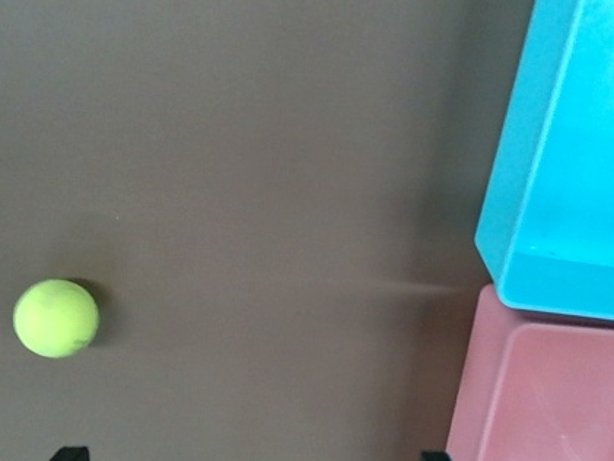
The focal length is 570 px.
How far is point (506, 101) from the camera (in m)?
0.447
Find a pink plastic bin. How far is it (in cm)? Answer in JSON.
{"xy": [611, 438], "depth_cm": 55.6}
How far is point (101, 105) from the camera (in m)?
0.453
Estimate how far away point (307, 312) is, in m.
0.514
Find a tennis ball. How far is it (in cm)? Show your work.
Location: (54, 314)
Opposite edges: (56, 280), (56, 356)
Size in pixels = 356 - 280 = 76 px
True size ≈ 6.4 cm
Depth = focal length * true size / size in pixels = 570 * 6.4 / 76 = 48.0 cm
